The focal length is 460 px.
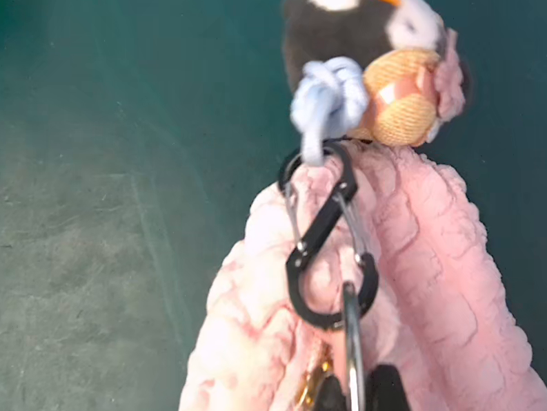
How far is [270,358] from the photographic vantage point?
145 millimetres

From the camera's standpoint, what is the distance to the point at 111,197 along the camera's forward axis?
10.23 inches

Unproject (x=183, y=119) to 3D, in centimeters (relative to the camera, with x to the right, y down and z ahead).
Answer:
(-4.9, -4.7, 26.9)

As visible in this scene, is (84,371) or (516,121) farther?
(516,121)

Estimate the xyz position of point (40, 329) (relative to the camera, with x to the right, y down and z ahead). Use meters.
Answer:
(-0.109, 0.053, 0.247)

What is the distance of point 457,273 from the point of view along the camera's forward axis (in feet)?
0.595

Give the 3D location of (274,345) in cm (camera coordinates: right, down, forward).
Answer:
(0.2, 3.8, 14.5)

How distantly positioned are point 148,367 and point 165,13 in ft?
0.604

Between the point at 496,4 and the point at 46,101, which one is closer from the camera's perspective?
the point at 46,101

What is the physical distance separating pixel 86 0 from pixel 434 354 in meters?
0.261

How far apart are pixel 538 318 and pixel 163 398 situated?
8.05 inches

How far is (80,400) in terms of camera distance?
0.794 feet

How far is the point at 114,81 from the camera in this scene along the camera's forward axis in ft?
0.892

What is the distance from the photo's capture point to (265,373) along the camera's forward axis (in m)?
0.145

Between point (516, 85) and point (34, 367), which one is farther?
point (516, 85)

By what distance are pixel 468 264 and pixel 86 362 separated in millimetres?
183

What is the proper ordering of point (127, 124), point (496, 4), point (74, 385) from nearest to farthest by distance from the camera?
point (74, 385), point (127, 124), point (496, 4)

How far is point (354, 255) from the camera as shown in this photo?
0.449 feet

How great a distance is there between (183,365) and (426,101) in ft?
0.558

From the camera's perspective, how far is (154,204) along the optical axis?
0.852 feet

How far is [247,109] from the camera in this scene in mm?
272

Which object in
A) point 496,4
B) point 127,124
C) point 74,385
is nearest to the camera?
point 74,385
